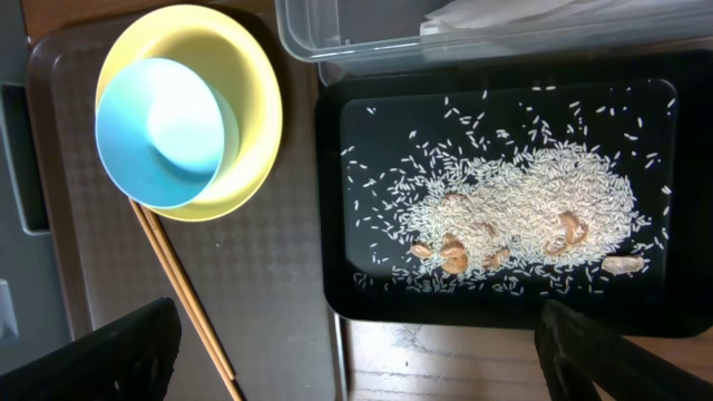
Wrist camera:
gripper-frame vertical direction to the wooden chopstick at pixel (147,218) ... Down
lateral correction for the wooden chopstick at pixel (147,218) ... Left
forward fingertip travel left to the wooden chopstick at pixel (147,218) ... 23.9 centimetres
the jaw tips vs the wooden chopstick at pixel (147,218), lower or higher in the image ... Lower
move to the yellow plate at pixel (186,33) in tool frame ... Left: 14.9 centimetres, then up: 7.2 centimetres, then forward: 27.5 centimetres
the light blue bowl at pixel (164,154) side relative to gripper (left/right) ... Left
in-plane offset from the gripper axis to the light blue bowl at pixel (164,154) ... Left: 18.2 centimetres, then down: 3.3 centimetres
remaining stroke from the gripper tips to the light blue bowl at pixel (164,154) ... 25.7 centimetres
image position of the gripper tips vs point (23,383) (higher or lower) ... Higher
